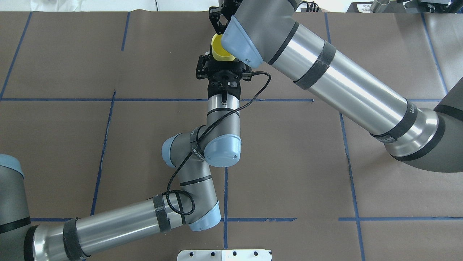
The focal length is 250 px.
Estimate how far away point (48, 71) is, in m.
0.933
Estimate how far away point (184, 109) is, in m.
0.888
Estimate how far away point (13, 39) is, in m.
0.980
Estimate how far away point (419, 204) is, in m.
0.780
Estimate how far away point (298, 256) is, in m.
0.724
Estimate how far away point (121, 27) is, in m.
1.010
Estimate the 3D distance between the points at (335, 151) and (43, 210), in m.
0.925
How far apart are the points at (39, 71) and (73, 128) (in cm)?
28.1
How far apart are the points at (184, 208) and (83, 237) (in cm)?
19.3
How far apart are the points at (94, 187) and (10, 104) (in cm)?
45.4
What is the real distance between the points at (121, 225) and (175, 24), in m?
0.800
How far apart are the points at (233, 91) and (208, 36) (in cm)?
51.5
